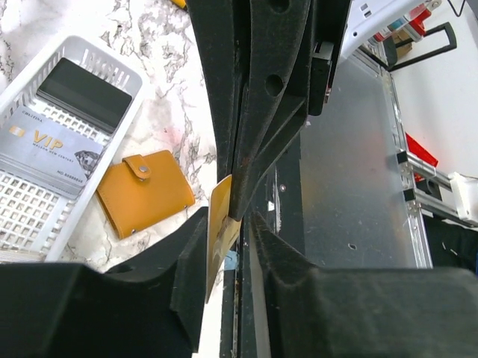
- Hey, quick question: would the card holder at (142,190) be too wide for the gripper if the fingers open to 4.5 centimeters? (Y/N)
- Y
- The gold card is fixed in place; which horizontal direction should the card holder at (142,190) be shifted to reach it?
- Right
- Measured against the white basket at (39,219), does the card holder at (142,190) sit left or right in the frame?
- Right
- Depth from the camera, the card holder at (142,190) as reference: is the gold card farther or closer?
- Closer
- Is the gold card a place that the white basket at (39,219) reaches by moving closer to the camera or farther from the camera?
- Closer
